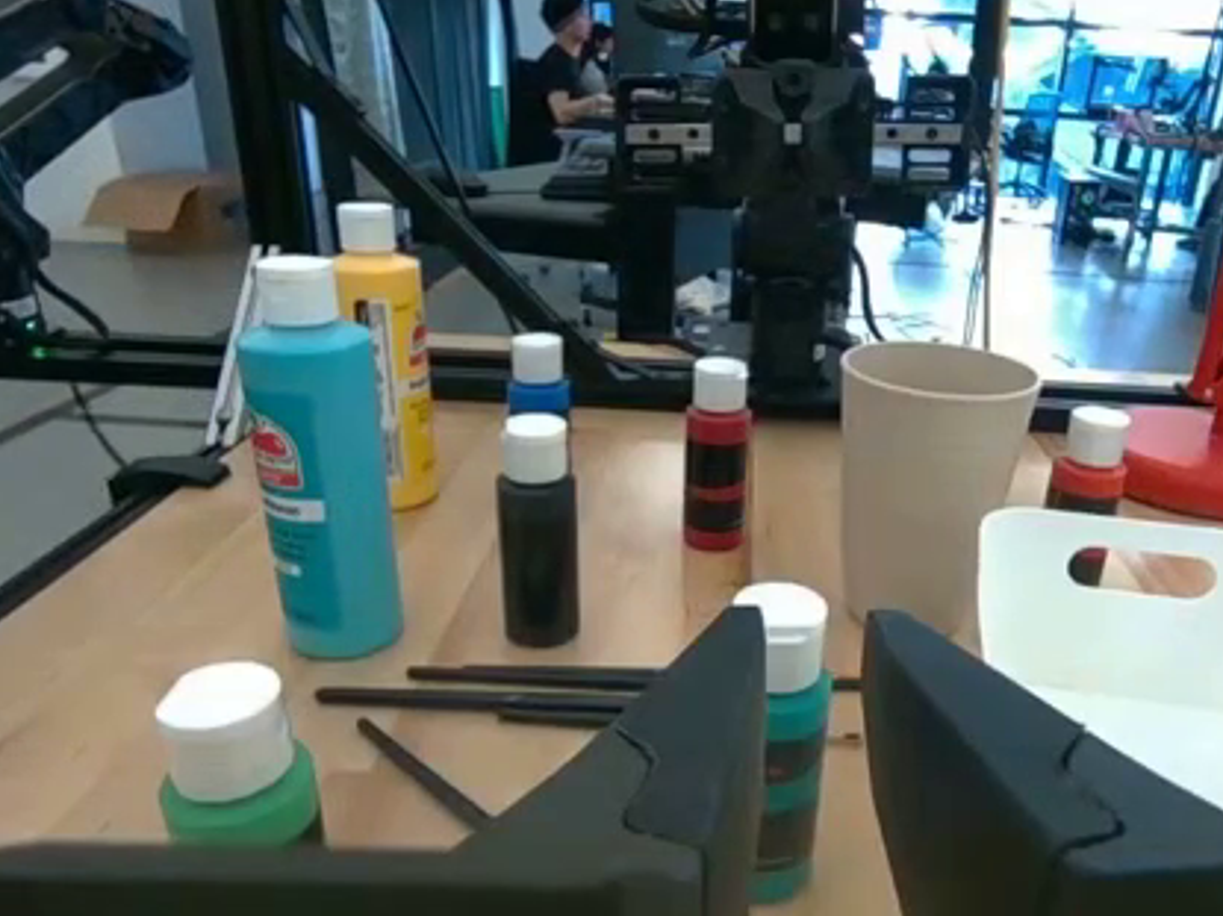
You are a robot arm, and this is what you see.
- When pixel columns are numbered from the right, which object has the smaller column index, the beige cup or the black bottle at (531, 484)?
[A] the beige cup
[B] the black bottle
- [A]
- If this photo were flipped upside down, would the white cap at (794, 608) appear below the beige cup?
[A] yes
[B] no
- [B]
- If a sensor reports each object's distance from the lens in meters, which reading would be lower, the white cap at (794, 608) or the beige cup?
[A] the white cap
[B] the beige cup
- [A]
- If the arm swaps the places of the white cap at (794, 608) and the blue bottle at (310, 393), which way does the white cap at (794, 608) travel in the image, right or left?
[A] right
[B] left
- [B]
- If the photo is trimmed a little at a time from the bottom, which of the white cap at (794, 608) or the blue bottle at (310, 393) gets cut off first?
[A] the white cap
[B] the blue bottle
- [A]
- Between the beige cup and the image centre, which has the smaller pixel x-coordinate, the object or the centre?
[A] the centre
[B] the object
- [A]
